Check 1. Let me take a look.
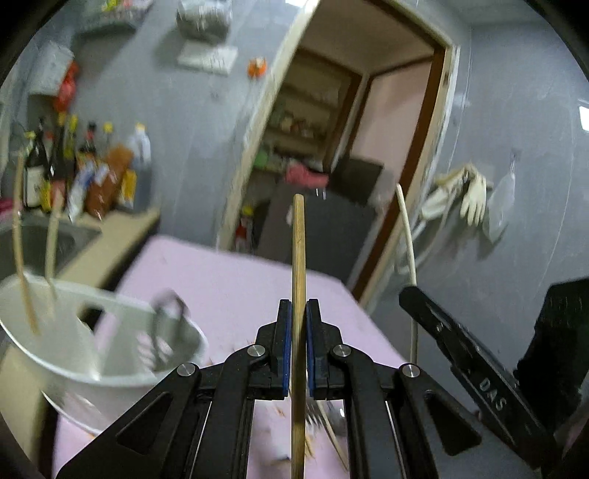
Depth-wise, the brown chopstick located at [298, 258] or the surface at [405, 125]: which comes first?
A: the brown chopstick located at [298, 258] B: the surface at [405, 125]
A
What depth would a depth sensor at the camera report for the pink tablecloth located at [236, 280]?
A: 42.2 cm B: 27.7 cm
A
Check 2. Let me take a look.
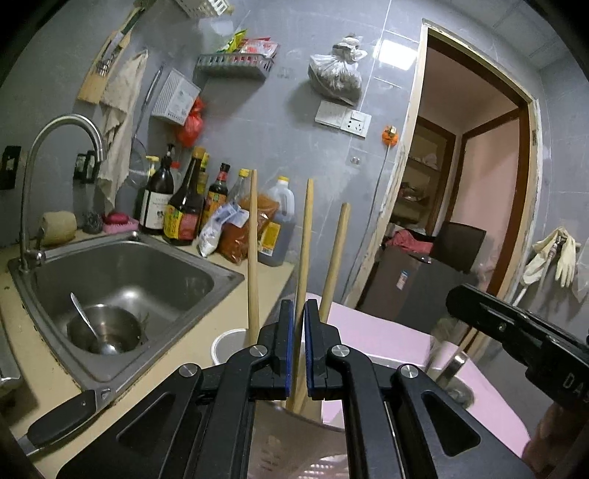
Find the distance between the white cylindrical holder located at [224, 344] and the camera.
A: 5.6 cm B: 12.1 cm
B
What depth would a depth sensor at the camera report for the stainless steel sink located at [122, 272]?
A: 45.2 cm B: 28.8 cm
A
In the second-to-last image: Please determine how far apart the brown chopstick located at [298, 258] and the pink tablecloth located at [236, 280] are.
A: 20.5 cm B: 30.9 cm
B
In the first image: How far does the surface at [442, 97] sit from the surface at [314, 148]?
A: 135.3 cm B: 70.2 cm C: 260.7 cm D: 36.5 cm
A
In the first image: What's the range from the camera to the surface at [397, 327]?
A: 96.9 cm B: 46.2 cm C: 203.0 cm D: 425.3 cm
A
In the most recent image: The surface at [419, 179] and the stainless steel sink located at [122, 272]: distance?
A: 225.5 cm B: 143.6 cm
A
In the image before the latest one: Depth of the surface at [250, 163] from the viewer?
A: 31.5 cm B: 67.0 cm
B
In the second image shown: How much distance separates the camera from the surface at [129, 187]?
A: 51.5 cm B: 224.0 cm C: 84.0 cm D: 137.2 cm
A
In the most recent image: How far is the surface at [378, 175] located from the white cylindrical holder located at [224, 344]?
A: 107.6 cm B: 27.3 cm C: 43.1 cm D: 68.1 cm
D
